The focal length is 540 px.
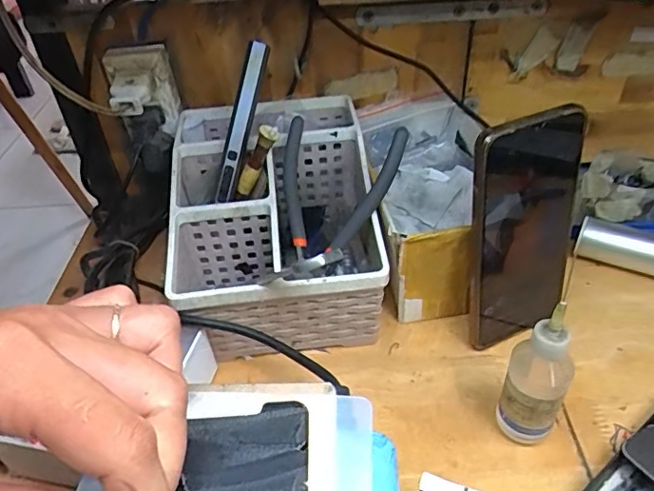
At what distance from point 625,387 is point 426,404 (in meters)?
0.135

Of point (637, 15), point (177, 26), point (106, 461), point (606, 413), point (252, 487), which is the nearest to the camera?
point (106, 461)

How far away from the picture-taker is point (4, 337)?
0.514 ft

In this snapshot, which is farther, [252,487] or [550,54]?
[550,54]

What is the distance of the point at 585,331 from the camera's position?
40.3 centimetres

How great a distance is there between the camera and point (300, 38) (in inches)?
17.84

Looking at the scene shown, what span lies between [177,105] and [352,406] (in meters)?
0.337

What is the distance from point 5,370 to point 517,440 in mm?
298

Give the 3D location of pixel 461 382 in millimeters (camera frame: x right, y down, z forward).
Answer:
(95, 97, 382)

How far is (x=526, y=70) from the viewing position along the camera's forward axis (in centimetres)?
47.2

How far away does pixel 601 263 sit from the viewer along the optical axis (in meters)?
0.442

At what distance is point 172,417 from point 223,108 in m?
0.341

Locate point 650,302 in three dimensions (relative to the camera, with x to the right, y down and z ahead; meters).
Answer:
(0.249, 0.044, 0.414)

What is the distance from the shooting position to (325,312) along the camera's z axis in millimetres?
380

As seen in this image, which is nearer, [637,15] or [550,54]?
[637,15]

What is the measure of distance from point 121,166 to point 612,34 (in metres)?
0.449

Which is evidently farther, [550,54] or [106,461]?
[550,54]

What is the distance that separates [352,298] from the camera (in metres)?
0.371

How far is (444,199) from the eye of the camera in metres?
0.414

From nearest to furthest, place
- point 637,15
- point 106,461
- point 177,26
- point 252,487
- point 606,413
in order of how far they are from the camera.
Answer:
point 106,461 < point 252,487 < point 606,413 < point 637,15 < point 177,26

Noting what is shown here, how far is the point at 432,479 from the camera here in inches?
11.58

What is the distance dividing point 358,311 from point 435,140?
203mm

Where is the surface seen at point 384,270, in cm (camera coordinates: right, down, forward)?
(3.8, 1.7, 35.7)
